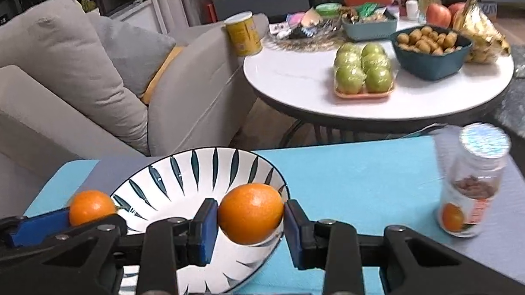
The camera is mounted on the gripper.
Looking at this photo, what's the depth of the bowl @ (425, 65)? ~596 millimetres.
Looking at this photo, what's the depth of the yellow fruit @ (250, 211)? ~129 millimetres.
Looking at this photo, what's the depth of the bottle @ (473, 178)? ~182 millimetres.
To pick up the yellow fruit @ (250, 211), how wide is it across? ~29 millimetres.
